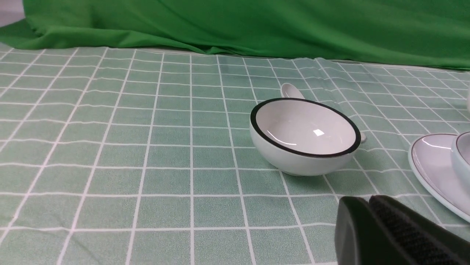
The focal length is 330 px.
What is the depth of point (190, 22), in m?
0.598
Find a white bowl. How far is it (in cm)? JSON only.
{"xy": [306, 136], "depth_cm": 36.8}
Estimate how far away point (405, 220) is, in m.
0.099
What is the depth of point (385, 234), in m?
0.094
